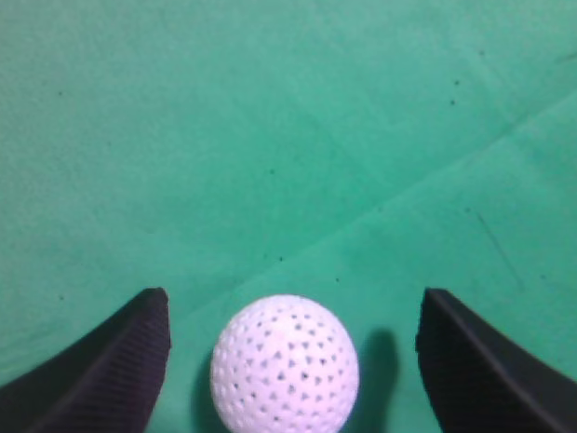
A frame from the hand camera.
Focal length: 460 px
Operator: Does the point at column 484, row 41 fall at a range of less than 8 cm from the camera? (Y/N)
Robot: N
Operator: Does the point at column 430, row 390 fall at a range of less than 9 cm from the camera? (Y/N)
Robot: N
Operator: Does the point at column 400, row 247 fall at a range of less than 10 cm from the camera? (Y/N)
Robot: N
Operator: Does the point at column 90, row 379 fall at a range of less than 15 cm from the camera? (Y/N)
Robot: Y
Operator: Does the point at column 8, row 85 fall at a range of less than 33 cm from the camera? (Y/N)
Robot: Y
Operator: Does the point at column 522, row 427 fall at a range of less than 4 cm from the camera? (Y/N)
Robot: N
